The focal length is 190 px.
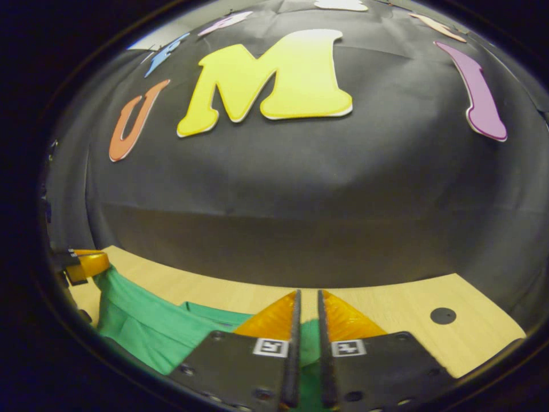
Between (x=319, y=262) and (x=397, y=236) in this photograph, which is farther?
(x=319, y=262)

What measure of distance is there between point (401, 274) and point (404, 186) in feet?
0.706

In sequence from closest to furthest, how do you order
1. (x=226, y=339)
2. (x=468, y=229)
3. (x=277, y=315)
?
1. (x=226, y=339)
2. (x=277, y=315)
3. (x=468, y=229)

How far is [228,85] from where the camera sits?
284 millimetres

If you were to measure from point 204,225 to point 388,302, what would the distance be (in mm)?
387

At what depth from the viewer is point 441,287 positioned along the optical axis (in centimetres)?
23.6

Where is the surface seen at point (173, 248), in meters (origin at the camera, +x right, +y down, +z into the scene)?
(-0.244, 0.106, 0.377)

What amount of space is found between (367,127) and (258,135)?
0.167 meters

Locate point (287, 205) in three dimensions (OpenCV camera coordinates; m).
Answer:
(0.020, 0.000, 0.277)

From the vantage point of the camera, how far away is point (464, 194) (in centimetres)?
18.9

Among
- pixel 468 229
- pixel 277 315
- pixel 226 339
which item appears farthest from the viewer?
pixel 468 229

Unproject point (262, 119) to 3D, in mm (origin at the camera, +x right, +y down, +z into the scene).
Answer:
(-27, -158, 270)

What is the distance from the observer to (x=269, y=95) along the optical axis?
0.857 ft

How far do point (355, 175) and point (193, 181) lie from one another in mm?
279

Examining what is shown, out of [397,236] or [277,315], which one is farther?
[397,236]

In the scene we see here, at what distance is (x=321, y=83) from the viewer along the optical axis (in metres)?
0.232

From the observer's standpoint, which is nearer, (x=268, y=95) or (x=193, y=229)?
(x=268, y=95)

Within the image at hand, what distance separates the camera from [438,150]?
185mm

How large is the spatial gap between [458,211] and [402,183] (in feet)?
0.474

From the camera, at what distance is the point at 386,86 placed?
19.6 centimetres

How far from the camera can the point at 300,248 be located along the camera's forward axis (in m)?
0.301

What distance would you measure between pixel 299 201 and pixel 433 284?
374 mm

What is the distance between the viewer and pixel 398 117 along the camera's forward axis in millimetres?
198
